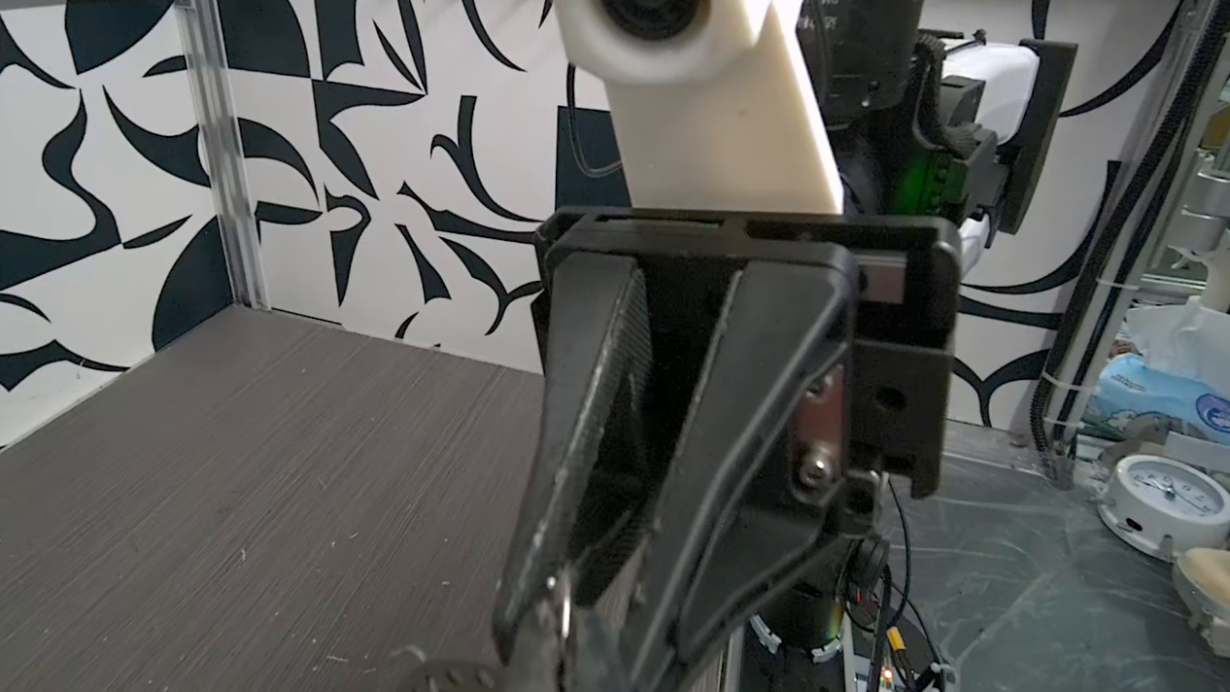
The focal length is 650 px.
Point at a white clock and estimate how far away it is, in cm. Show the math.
Location: (1166, 508)
Edges: (1145, 552), (1188, 466)
Size in pixels = √((1188 - 1145)² + (552 - 466)²) = 96 px
Actual size ≈ 8.7 cm
Depth = focal length × actual size / size in pixels = 650 × 8.7 / 96 = 58.9 cm
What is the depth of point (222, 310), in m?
0.92
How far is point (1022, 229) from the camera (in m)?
0.64
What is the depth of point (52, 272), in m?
0.71
